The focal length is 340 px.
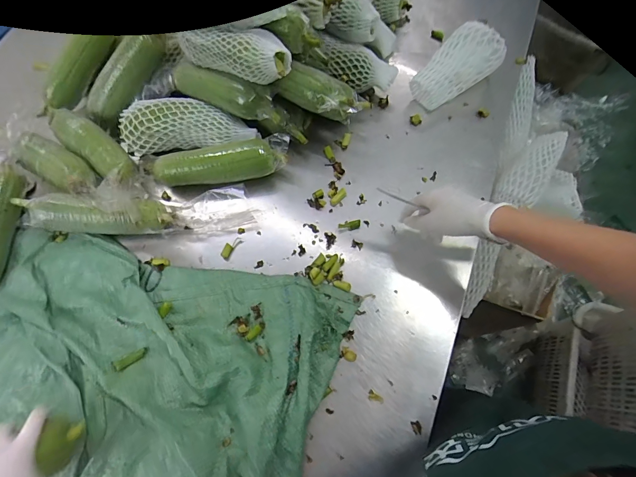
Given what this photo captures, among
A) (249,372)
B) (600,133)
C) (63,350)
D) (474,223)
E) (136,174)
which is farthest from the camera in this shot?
(600,133)

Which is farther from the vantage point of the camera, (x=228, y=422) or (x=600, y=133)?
(x=600, y=133)

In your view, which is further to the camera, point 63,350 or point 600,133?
point 600,133

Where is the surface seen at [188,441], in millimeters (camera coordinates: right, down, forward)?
(-168, 264, 447)

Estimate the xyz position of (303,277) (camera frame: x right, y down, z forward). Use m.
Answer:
(-0.023, 0.062, 0.540)

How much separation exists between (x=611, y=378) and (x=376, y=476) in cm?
49.4

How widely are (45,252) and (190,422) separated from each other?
377 mm

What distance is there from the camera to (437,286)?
52.9 centimetres

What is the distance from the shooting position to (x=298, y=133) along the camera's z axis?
0.596 m

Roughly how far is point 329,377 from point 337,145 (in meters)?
0.393

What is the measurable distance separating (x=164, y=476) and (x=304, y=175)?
0.496m

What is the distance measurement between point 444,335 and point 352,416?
177mm

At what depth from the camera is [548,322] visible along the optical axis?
1.026 metres

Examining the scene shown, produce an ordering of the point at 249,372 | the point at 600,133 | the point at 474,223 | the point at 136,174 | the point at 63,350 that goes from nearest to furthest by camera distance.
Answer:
the point at 474,223 < the point at 249,372 < the point at 63,350 < the point at 136,174 < the point at 600,133

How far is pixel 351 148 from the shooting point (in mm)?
623

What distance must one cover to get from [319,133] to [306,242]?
0.691 feet

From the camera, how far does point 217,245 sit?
1.907 feet

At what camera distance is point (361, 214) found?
1.909 feet

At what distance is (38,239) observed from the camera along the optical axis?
0.588 metres

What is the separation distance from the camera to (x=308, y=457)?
0.469 metres

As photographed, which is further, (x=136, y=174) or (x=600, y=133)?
(x=600, y=133)

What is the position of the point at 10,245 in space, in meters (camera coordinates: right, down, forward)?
(-0.509, 0.011, 0.569)

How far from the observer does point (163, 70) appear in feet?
2.014
